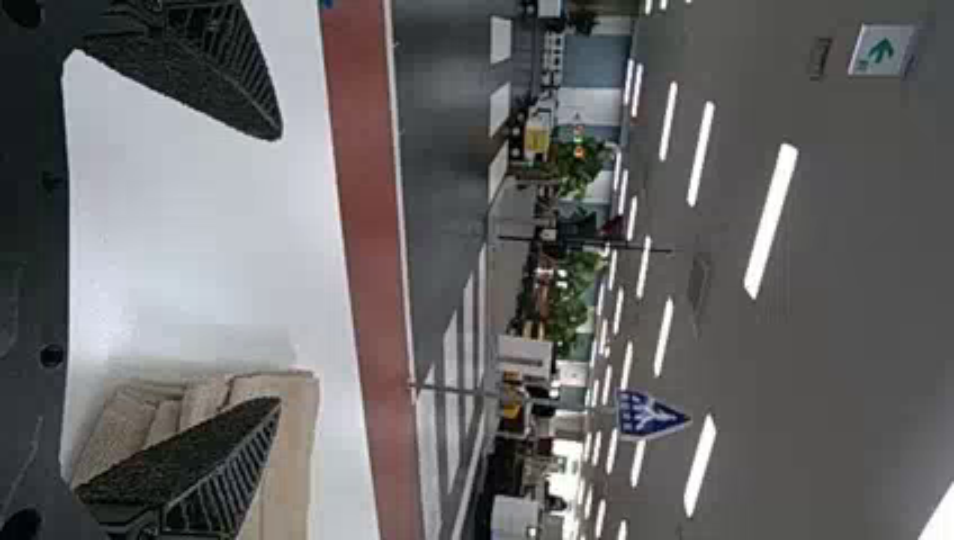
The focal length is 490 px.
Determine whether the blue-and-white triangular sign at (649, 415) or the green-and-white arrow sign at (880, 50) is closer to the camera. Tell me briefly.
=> Going with the green-and-white arrow sign.
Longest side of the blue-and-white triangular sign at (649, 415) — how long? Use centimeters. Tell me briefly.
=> That's around 44 centimetres.
